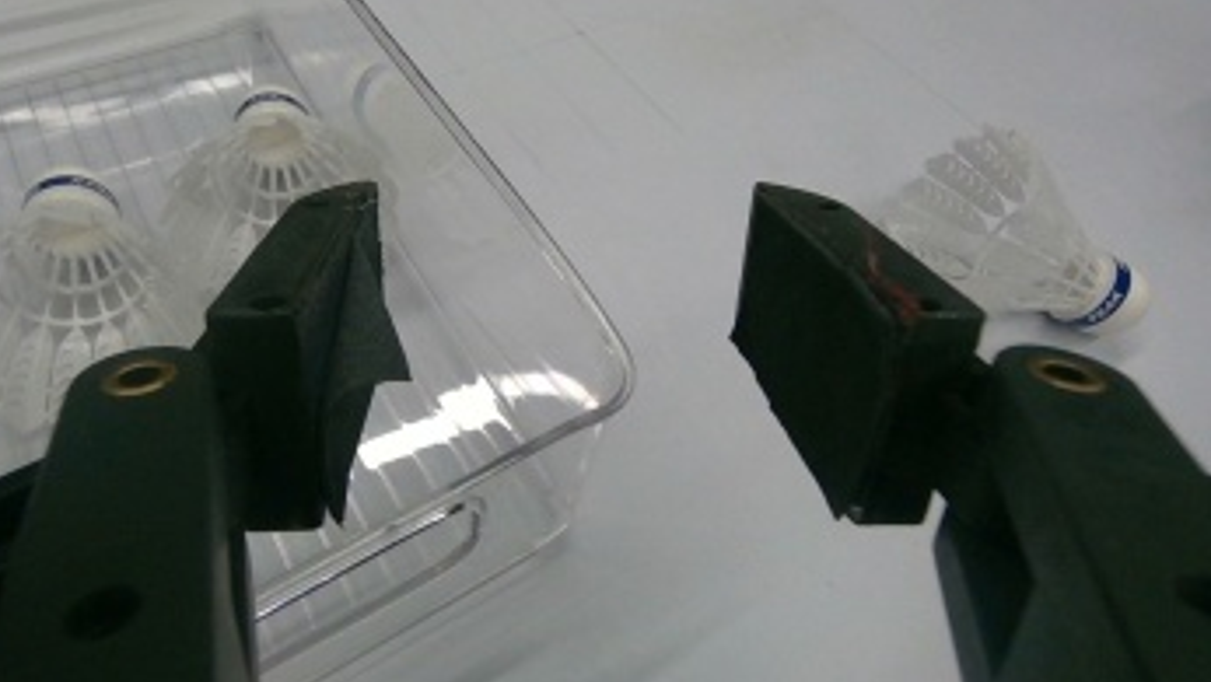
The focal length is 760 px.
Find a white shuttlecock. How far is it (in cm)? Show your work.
Location: (1020, 232)
Edges: (932, 157), (1061, 323)
Size in pixels = √((1061 - 932)² + (323 - 157)²) = 210 px
Real size ≈ 6.9 cm
Depth = focal length × real size / size in pixels = 760 × 6.9 / 210 = 25.0 cm
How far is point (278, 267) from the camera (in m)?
0.086
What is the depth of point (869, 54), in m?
0.343
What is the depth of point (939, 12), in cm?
36.9
